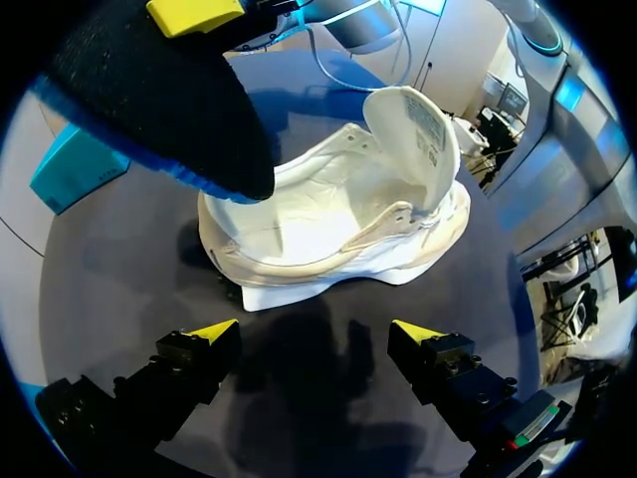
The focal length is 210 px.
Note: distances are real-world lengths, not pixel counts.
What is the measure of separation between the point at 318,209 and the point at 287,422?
206 mm

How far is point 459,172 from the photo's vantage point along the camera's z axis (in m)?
0.310

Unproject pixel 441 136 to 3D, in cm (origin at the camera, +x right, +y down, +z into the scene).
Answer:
(6.3, -5.4, 8.3)

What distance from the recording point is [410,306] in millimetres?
201

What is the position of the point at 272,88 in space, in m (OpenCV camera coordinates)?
(-0.103, -0.361, 0.384)

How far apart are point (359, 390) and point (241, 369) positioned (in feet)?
0.370

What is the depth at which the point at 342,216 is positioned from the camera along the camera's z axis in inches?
7.94

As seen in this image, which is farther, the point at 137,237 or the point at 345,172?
the point at 137,237

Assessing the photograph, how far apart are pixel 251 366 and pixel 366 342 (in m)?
0.111

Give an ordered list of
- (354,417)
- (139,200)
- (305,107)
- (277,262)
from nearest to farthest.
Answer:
(277,262)
(354,417)
(139,200)
(305,107)

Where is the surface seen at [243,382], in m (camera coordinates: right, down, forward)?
(-0.068, 0.128, 0.155)

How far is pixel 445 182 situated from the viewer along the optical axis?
0.094 m

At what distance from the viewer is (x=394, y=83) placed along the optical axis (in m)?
1.623

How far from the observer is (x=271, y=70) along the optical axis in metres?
0.449

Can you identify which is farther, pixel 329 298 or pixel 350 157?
pixel 329 298

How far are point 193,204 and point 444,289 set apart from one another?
32.4 cm

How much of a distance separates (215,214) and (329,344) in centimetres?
15.0

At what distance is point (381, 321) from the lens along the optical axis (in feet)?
0.633

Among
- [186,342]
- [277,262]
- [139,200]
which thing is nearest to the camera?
[186,342]

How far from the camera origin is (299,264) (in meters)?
0.124

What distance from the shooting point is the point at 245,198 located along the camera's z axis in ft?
0.223

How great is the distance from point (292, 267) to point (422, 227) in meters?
0.094
